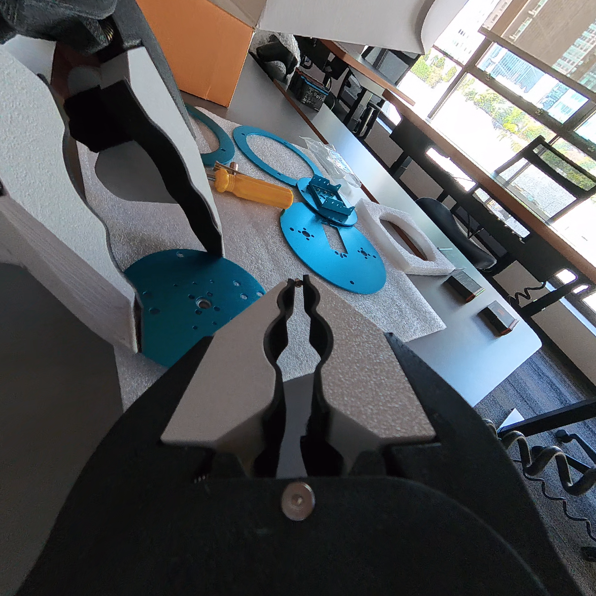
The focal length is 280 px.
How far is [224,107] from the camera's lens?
365 millimetres

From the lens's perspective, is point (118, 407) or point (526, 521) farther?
point (118, 407)

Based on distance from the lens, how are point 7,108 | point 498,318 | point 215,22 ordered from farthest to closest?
point 498,318, point 215,22, point 7,108

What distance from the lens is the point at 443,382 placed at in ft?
0.252

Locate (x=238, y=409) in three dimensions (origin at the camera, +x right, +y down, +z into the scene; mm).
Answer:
(-15, 28, 70)

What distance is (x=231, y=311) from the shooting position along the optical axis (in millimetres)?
154

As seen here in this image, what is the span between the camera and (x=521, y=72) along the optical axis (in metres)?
2.689

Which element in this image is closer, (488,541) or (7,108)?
(488,541)

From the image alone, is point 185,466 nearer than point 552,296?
Yes

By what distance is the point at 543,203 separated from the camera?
2637 millimetres

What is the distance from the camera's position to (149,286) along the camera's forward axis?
140mm

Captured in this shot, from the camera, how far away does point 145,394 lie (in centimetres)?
7.5

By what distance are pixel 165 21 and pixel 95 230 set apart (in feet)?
1.019

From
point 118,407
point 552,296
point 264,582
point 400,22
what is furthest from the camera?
point 552,296

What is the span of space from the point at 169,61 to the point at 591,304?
3.482 m

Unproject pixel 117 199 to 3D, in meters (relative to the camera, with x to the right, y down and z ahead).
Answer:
(-0.110, -0.059, 0.174)

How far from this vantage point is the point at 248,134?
33.8 centimetres

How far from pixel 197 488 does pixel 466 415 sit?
0.206 ft

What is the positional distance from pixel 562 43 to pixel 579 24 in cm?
12.9

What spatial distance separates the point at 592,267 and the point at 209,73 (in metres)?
1.135

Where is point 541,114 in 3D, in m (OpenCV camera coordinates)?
(2.243, -1.683, 2.601)

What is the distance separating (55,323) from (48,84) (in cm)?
8.5

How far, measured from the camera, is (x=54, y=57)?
0.396 feet
